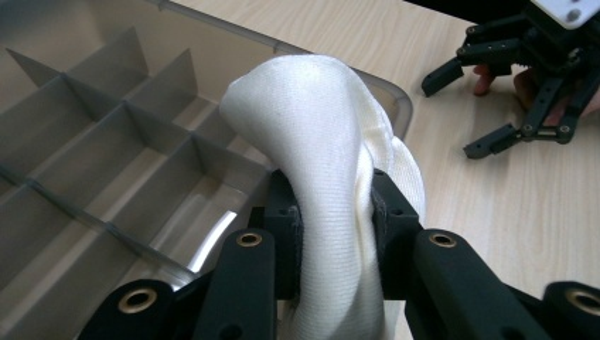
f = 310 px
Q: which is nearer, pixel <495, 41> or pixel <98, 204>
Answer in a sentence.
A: Pixel <98, 204> is closer to the camera.
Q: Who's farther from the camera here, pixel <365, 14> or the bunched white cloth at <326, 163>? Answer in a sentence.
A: I'd go with pixel <365, 14>.
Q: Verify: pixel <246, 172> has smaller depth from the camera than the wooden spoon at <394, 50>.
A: I can't spot any wooden spoon.
